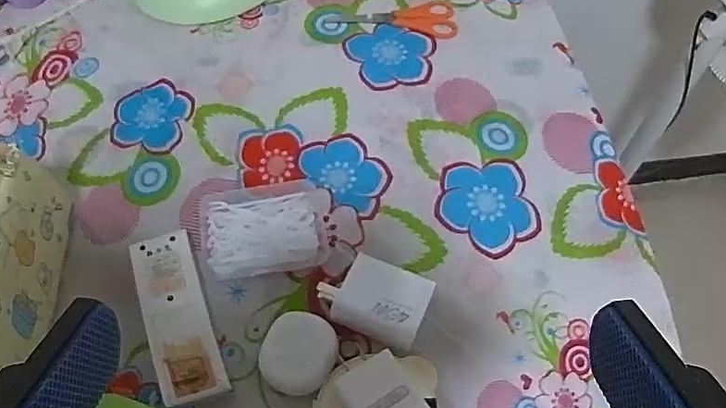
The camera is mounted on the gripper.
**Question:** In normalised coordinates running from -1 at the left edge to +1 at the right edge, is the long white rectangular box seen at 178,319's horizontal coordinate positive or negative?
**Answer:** negative

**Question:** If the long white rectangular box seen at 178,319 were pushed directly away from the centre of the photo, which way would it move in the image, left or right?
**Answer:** left

